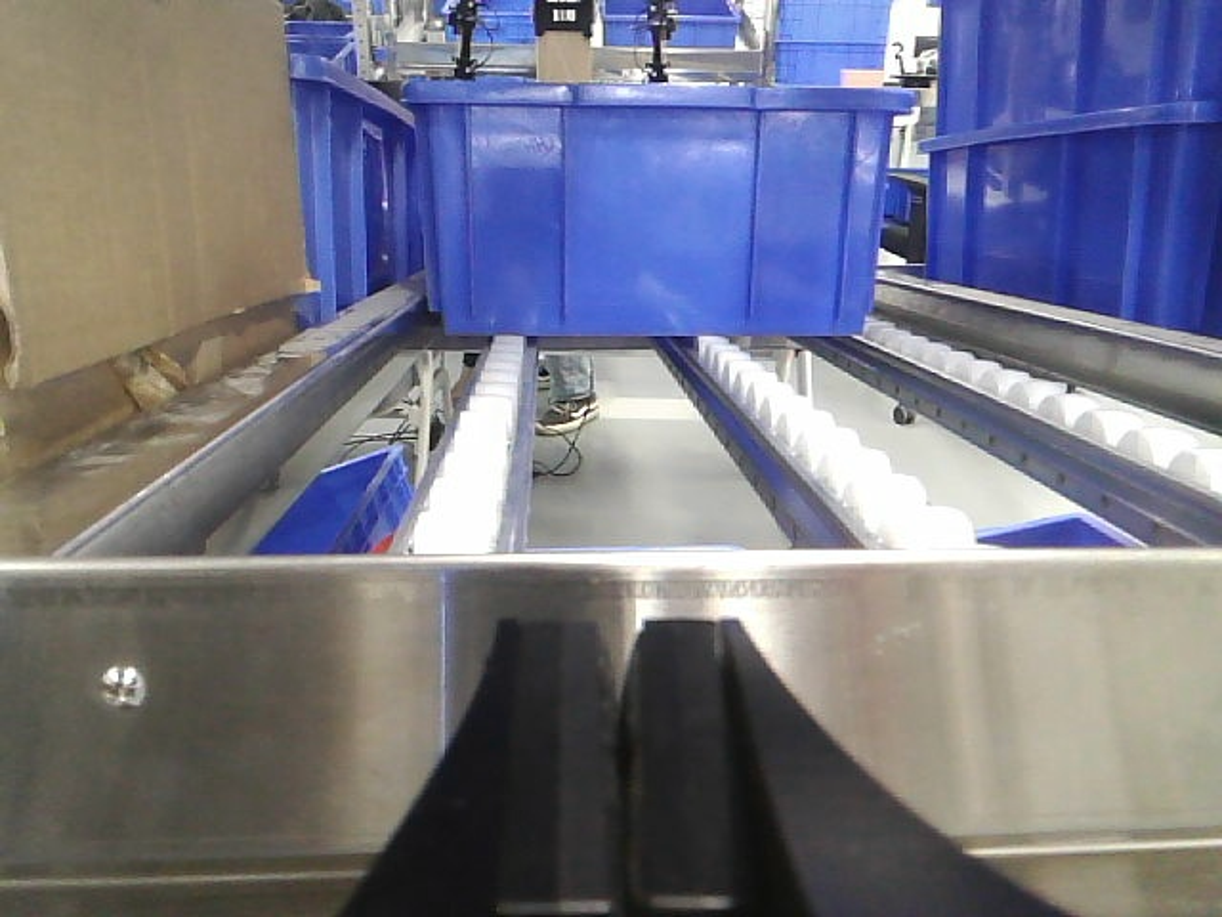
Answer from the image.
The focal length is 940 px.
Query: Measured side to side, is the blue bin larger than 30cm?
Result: No
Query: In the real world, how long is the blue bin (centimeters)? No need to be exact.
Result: 34cm
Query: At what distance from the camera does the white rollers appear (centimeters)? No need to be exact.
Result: 34cm
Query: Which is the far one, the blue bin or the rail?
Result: The blue bin
